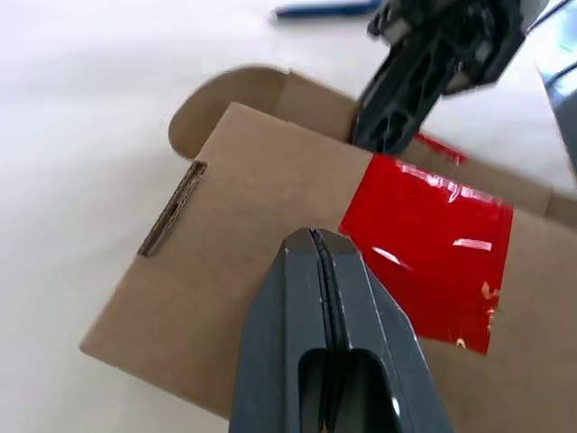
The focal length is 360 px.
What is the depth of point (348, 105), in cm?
15.8
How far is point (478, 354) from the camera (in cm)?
9.3
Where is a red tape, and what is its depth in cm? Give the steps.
Location: (429, 234)
Edges: (342, 223), (501, 282)
Apparent size = sqrt((501 - 342)^2 + (282 - 223)^2) = 170 px
Real size ≈ 4.9 cm
Depth = focal length * real size / apparent size = 360 * 4.9 / 170 = 10.4 cm
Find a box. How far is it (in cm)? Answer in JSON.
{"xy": [273, 171], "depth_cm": 11.2}
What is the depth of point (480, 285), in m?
0.102
